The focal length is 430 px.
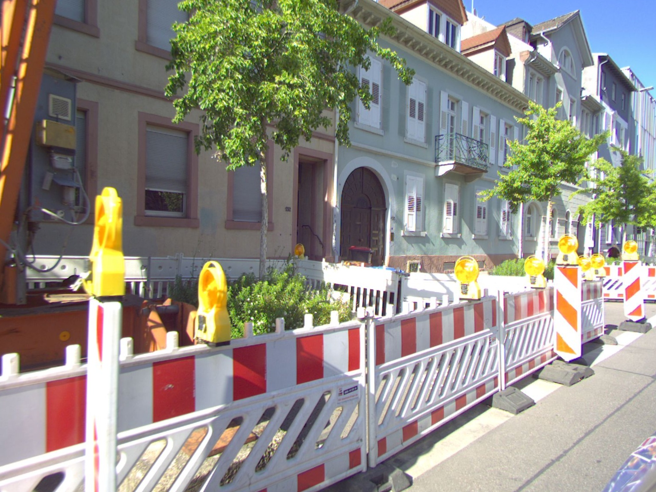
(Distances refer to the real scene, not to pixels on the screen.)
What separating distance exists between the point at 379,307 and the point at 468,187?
44.1ft

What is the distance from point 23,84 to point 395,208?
44.4 ft

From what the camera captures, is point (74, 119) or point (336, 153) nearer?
point (74, 119)

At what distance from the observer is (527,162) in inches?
595

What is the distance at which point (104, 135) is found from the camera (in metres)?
8.32

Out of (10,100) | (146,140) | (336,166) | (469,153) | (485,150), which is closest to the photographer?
(10,100)

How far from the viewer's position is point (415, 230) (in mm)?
16182

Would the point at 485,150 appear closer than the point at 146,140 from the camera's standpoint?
No

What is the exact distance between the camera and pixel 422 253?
16.6 metres

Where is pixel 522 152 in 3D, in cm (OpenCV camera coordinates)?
(680, -316, 1538)

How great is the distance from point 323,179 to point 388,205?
3.20m

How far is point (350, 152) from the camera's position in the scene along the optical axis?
13.5 metres

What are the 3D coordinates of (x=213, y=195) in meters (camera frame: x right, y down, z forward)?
(-2.77, -1.18, 10.13)

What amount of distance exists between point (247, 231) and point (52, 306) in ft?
24.6

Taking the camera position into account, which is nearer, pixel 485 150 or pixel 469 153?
pixel 469 153

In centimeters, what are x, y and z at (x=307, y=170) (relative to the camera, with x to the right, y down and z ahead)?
(-65, -230, 1344)

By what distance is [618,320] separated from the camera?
29.7ft

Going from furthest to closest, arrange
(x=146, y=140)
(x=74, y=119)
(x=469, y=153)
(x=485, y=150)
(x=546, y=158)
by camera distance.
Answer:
1. (x=485, y=150)
2. (x=469, y=153)
3. (x=546, y=158)
4. (x=146, y=140)
5. (x=74, y=119)

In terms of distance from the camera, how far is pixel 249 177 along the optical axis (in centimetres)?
1107

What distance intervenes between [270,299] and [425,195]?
473 inches

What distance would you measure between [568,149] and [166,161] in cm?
1367

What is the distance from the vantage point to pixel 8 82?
249cm

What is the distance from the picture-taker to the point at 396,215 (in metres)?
15.3
